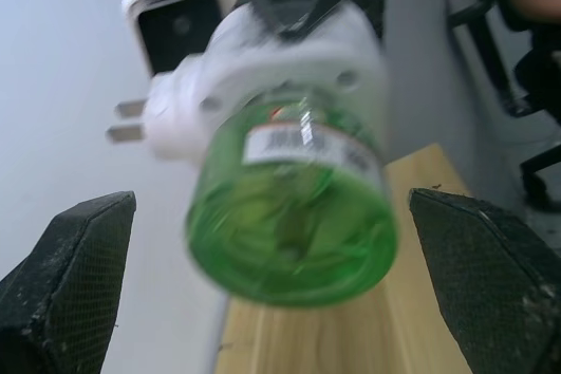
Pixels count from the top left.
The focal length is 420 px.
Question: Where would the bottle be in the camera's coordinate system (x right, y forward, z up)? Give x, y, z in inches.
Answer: [0.5, 3.6, -0.4]

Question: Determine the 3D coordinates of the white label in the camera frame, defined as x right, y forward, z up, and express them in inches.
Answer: [0.7, 3.5, 0.2]

